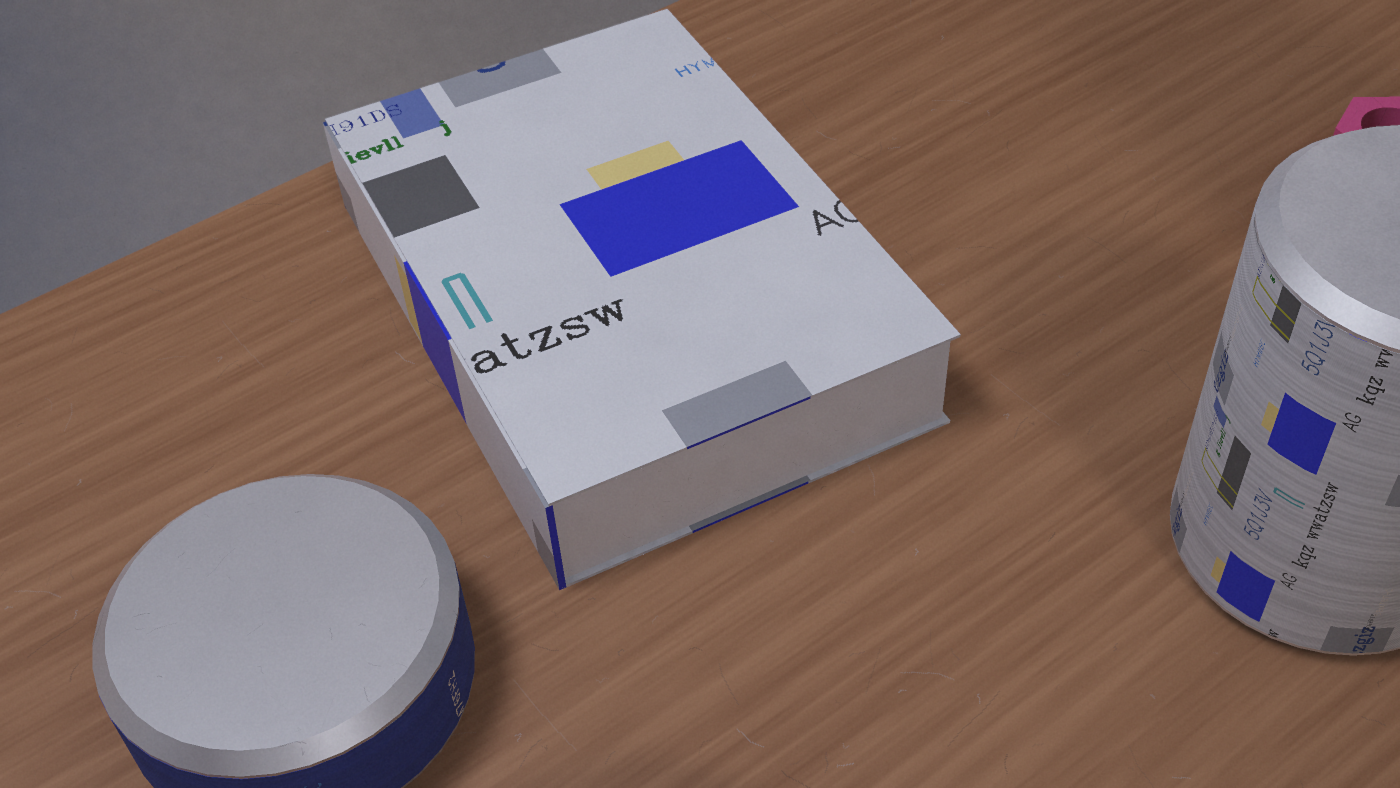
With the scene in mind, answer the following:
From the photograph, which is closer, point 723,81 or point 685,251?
point 685,251

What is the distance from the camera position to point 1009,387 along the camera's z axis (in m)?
0.45

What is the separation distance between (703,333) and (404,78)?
1.65 m

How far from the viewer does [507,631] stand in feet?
1.32

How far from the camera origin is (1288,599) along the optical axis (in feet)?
1.23

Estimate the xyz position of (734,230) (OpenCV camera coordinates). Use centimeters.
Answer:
(1.0, -4.6, 45.1)

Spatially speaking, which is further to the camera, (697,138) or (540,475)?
(697,138)

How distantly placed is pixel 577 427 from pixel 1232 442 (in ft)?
0.52

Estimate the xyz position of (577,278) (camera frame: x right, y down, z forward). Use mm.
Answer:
(-34, -32, 440)

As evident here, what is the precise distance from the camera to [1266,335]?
33.9 cm

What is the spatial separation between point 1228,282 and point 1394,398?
0.16m

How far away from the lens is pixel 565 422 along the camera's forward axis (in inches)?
15.88

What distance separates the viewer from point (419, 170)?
47.4cm

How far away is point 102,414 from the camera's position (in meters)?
0.46

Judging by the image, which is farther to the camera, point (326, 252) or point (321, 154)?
point (321, 154)

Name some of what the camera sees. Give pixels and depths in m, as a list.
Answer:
- book (635,290): 0.436 m

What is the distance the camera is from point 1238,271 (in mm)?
355

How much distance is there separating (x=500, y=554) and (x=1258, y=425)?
0.19 meters
